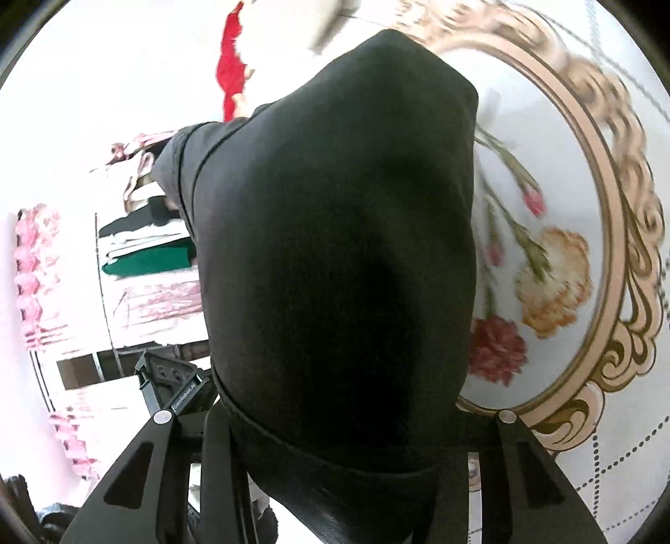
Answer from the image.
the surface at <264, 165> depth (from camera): 7 centimeters.
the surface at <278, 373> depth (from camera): 7 centimeters.
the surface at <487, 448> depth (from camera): 6 centimeters.
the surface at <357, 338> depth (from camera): 6 centimeters.
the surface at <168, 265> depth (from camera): 150 centimeters.
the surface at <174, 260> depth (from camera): 151 centimeters.
